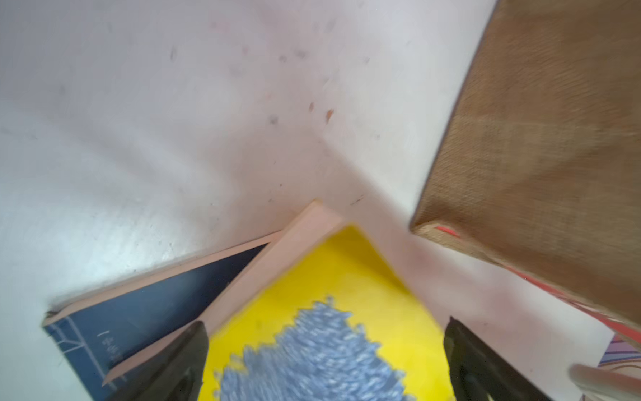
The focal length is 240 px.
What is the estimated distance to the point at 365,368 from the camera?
114mm

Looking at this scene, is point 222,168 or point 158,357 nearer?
point 158,357

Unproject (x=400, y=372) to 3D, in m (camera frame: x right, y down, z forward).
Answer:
(0.038, 0.076, 0.114)

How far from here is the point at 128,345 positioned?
12.9 centimetres

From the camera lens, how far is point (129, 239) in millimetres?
124

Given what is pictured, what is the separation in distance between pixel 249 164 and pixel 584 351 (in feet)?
2.275

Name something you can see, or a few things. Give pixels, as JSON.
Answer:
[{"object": "yellow cover", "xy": [332, 271]}]

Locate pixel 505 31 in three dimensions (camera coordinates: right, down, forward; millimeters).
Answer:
(133, -114, 171)

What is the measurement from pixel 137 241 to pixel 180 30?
0.099 metres

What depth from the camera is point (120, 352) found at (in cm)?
12.8

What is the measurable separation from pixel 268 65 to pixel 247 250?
98 mm

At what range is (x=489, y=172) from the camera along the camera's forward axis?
0.164 m

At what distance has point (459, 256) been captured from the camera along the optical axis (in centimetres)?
23.4

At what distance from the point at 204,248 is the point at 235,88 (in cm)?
8.4

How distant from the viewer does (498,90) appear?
0.548 ft

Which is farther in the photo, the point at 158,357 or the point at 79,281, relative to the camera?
the point at 79,281

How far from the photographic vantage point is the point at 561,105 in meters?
0.139

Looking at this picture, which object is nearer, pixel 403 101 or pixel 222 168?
pixel 222 168
